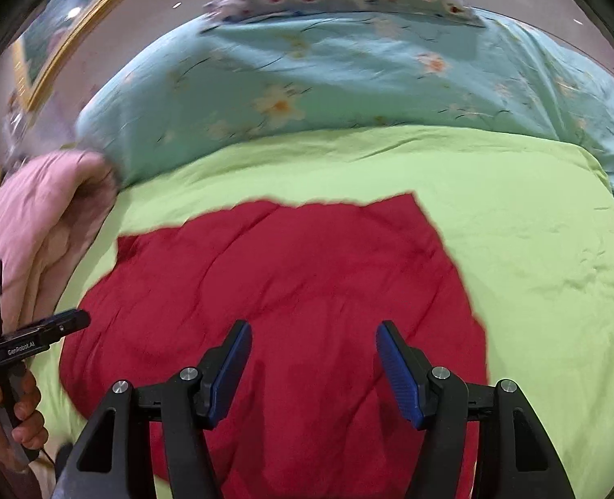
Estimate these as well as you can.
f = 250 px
> Identify whichever of point x=109, y=313 and point x=210, y=326 lies farther from the camera.
point x=109, y=313
> Is point x=209, y=216 more distant from the camera than 690 millimetres?
no
> How far away from the viewer does point x=348, y=371 sit? Use mm.
131 millimetres
